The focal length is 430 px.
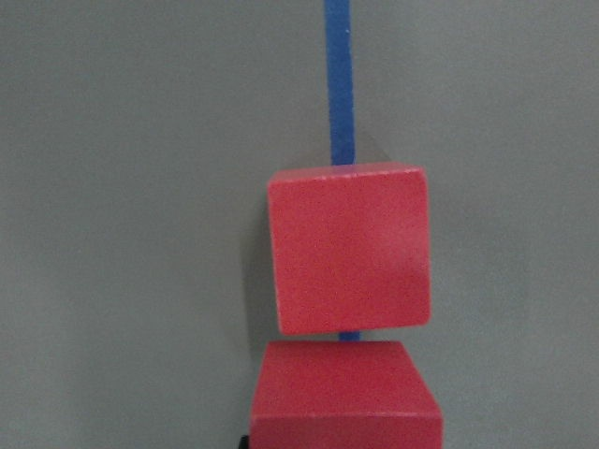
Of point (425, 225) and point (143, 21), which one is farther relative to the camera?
point (143, 21)

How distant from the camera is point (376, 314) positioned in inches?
5.40

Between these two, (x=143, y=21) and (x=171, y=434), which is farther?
(x=171, y=434)

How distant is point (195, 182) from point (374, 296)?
9.0 centimetres

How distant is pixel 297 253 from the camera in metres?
0.134

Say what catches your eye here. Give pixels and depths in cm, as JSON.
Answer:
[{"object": "small matte red cube", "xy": [345, 397], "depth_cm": 12.1}]

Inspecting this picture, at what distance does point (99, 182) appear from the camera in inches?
7.15

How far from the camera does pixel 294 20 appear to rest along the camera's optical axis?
0.168 metres

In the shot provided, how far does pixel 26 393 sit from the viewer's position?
201 mm

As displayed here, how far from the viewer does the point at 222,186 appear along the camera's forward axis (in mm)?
181

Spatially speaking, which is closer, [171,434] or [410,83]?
[410,83]

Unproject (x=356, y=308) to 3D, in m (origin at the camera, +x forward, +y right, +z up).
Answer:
(0.137, 0.018, -0.027)

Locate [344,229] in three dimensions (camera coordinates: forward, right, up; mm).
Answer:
(133, 14, -2)

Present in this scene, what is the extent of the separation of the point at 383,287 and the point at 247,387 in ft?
0.318

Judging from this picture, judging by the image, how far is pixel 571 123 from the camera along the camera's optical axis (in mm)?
173

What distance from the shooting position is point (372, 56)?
0.170 m

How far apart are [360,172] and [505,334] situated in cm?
11.4

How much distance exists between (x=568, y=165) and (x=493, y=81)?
47mm
